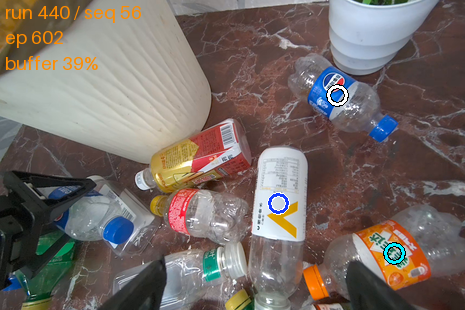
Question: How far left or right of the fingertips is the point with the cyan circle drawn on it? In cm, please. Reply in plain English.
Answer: To be in line with the point with the cyan circle drawn on it, the fingertips should slide 13.6 centimetres to the right.

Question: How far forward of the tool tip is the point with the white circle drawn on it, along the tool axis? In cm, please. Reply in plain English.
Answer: Along the gripper's pointing direction, the point with the white circle drawn on it lies ahead of the fingertips by 18.9 centimetres.

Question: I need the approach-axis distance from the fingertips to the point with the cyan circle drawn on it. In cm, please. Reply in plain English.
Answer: The axial distance from the jaws to the point with the cyan circle drawn on it is 5.6 centimetres.

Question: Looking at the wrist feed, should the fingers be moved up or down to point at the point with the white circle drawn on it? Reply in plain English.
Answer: In my own camera frame, to point at the point with the white circle drawn on it I have to go up.

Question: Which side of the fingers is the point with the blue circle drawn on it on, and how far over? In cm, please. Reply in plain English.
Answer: Measured sideways from the fingers, the position of the point with the blue circle drawn on it is 3.1 centimetres to the right.

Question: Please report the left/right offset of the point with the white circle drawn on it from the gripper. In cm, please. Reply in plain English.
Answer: The side-to-side move that centers the gripper on the point with the white circle drawn on it is 11.4 centimetres to the right.

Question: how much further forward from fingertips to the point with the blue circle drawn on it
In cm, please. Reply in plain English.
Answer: The point with the blue circle drawn on it lies ahead of the gripper tips, along the gripper axis, by 10.4 centimetres.

